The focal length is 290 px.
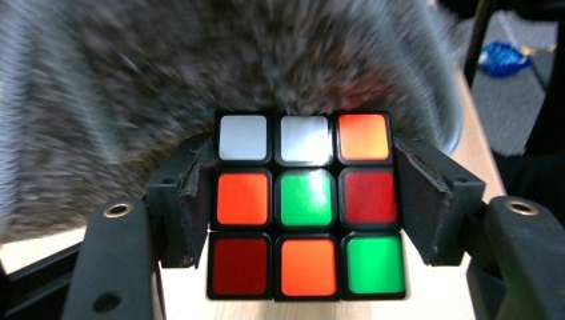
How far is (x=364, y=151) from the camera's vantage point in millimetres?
96

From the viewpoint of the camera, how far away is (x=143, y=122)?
0.111 meters

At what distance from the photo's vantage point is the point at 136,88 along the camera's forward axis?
0.331 feet

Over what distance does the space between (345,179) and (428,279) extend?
0.390 ft

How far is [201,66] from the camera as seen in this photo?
99mm

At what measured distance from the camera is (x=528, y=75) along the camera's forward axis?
1.192 meters

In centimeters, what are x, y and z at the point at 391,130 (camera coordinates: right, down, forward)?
(3.7, -1.0, 9.8)

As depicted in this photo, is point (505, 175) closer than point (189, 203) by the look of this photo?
No

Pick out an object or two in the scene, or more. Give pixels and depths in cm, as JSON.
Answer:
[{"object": "cube", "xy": [307, 203], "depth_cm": 9.4}]

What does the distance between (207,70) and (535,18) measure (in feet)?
1.135

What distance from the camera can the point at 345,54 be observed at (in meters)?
0.096

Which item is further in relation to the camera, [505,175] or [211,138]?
[505,175]

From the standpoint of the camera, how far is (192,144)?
0.311 feet

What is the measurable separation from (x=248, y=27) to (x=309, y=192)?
0.184 ft

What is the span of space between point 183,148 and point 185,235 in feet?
0.096

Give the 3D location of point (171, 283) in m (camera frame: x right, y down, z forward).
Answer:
(-0.071, 0.080, 0.186)

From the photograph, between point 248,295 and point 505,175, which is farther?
point 505,175

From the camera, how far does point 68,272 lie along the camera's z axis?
0.066 metres
